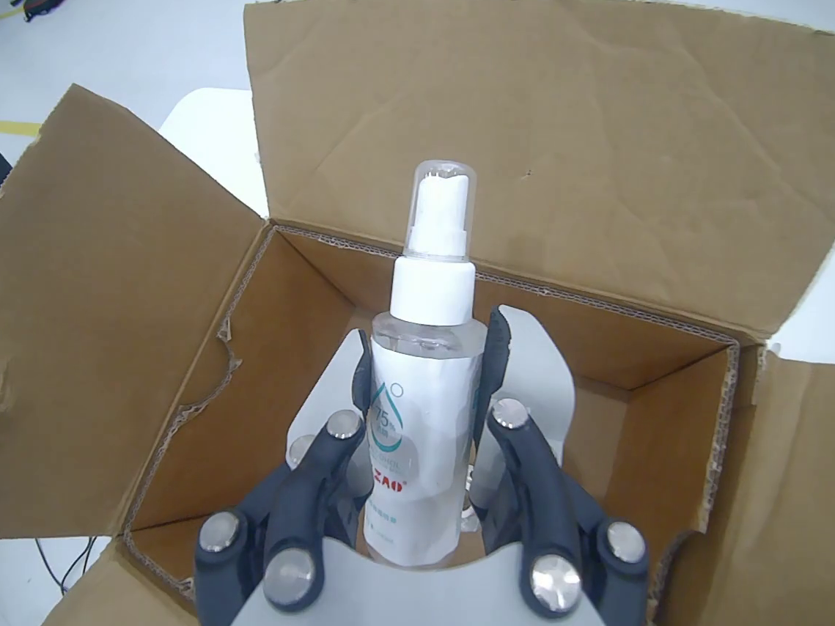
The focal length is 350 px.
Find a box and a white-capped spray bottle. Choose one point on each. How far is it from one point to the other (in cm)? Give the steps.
Box: pixel (673, 167), depth ≈ 14.3 cm
White-capped spray bottle: pixel (429, 342), depth ≈ 10.8 cm
Difference across the image ≈ 12.8 cm
Depth difference = 14.3 - 10.8 = 3.5 cm
Distance = √(difference across the image² + depth difference²) = √(12.8² + 3.5²) = 13.3 cm
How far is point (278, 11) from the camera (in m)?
0.178
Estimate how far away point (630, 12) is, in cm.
12.9
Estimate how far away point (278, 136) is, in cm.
21.3
